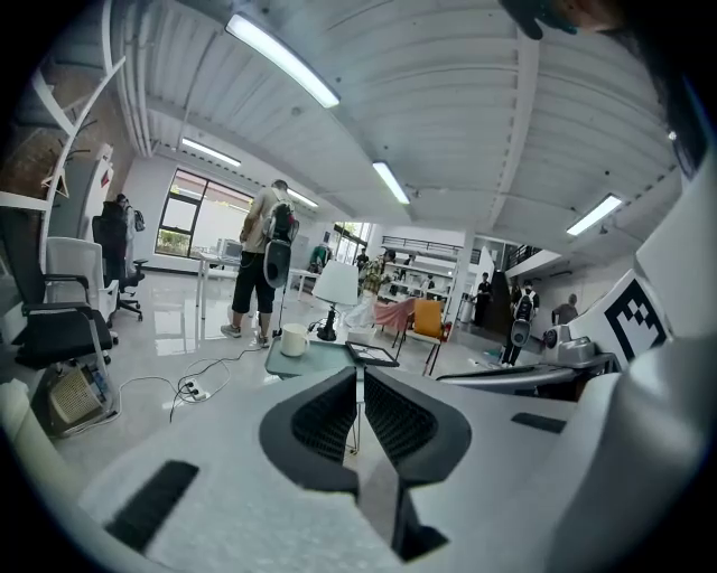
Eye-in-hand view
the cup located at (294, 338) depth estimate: 51.2 cm.
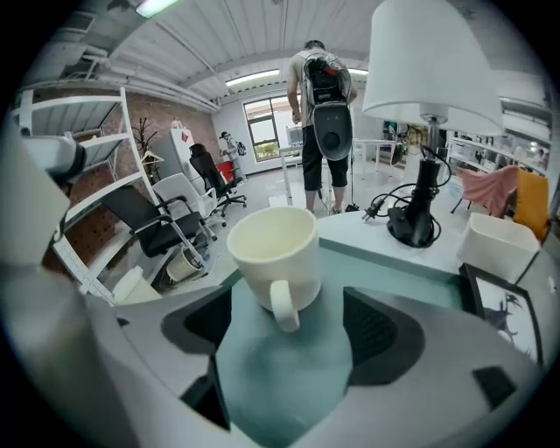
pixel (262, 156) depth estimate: 444.9 cm.
